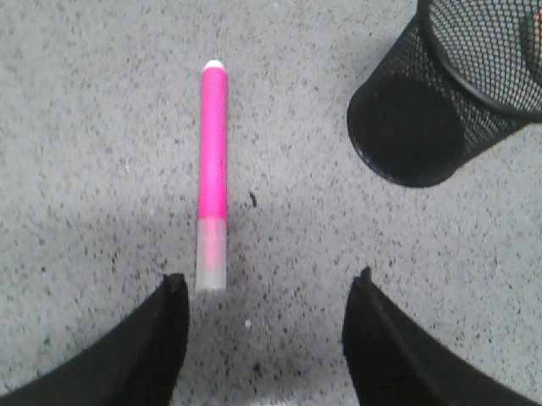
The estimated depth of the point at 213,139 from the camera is 0.235 m.
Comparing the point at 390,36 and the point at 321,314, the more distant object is the point at 390,36.
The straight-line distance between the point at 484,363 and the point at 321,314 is 0.099 m.
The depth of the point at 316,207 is 0.248 m.
